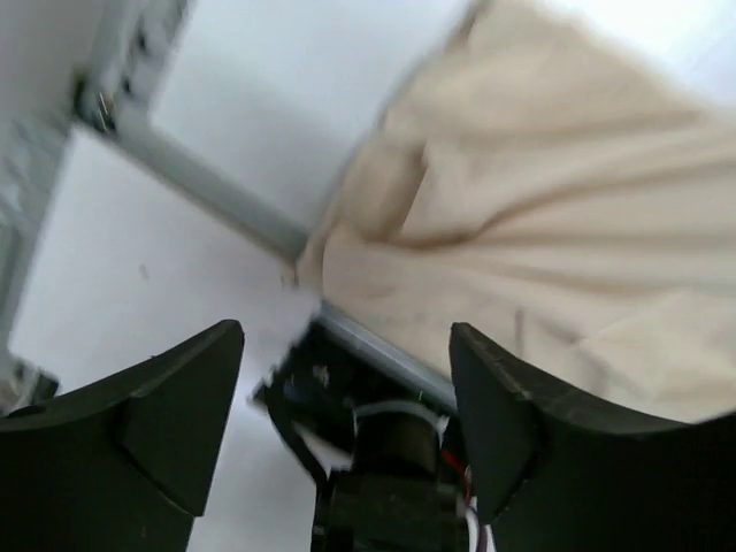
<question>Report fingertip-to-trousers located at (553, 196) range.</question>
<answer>6.8in</answer>
